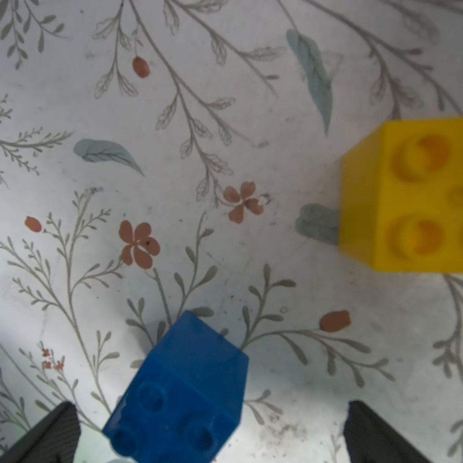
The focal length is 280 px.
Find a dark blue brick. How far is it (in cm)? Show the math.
Location: (181, 396)
Endpoints: (137, 372), (228, 439)
Span in the image = sqrt((228 - 137)**2 + (439 - 372)**2) = 113 px
True span ~ 3.1 cm
Distance from the camera = focal length * true span / span in the image = 280 * 3.1 / 113 = 7.7 cm
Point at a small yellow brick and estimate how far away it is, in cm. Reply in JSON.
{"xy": [445, 194], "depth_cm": 6.5}
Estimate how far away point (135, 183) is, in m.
0.116
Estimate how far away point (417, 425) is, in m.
0.105
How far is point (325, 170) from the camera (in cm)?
10.1
